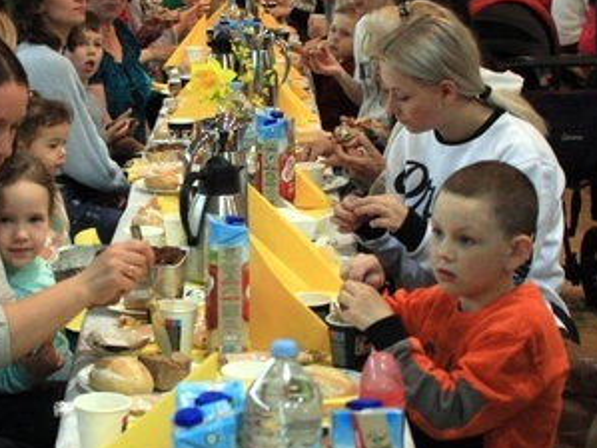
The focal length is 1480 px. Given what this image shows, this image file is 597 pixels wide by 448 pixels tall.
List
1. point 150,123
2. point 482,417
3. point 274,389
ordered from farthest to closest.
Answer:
point 150,123, point 482,417, point 274,389

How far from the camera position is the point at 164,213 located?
417cm

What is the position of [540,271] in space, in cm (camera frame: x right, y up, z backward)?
(55, -11, -349)

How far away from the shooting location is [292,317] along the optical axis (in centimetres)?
282

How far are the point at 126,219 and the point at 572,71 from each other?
303 centimetres

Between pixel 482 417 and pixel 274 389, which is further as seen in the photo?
pixel 482 417

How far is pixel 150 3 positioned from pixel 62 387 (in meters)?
5.54

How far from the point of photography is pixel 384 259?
3.66 metres

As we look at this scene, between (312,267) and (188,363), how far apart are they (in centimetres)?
66

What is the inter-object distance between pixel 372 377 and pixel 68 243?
1974 millimetres

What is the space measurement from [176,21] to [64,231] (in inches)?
176

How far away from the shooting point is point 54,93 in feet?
15.8

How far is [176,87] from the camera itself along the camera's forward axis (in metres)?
6.35

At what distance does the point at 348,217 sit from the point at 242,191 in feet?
1.71

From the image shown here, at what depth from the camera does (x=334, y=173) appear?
4.69 metres

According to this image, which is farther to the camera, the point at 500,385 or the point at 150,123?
the point at 150,123

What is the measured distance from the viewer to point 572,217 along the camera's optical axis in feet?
21.7

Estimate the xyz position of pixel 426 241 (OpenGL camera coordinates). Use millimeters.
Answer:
(300, -40, -3571)

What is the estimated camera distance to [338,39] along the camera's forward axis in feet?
21.6

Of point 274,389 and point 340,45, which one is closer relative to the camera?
point 274,389

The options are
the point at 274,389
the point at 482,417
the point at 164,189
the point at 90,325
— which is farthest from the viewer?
the point at 164,189

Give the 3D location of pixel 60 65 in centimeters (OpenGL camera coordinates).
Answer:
(-78, 52, -482)

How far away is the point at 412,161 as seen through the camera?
3764 mm
